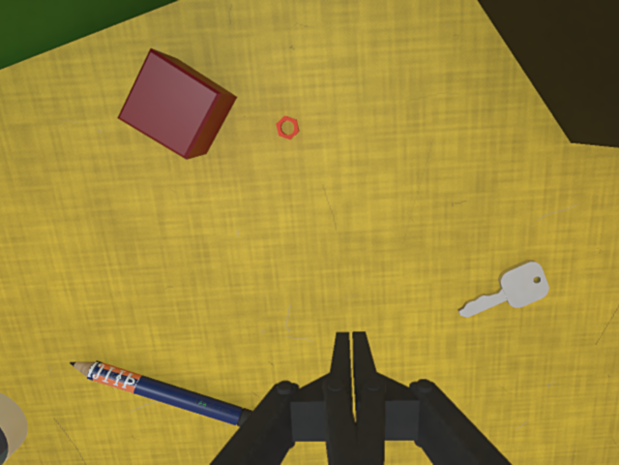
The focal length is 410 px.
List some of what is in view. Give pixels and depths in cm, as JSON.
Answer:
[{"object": "pen", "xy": [162, 391], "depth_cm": 22.8}, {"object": "nut", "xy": [280, 130], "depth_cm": 19.1}, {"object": "key", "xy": [512, 289], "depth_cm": 20.7}, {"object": "block", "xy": [176, 106], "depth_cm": 16.6}]

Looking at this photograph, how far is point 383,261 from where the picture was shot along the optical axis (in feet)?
0.691

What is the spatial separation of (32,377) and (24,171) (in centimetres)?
11.6

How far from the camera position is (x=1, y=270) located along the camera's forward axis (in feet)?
0.733

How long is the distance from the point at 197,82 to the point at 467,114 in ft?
0.398

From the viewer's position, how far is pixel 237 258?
21.5 cm

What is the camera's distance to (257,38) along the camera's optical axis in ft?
0.610

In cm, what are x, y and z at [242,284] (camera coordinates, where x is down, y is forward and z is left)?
(2.7, 21.8, 3.5)

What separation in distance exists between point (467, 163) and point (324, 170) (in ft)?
0.230

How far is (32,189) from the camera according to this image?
0.211 metres

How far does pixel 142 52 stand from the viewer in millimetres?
191

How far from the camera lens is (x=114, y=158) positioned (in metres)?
0.204

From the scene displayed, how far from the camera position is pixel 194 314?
22.5 cm

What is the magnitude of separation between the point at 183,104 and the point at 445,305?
0.160m

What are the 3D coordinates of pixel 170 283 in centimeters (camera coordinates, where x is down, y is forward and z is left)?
(2.7, 22.0, 7.2)
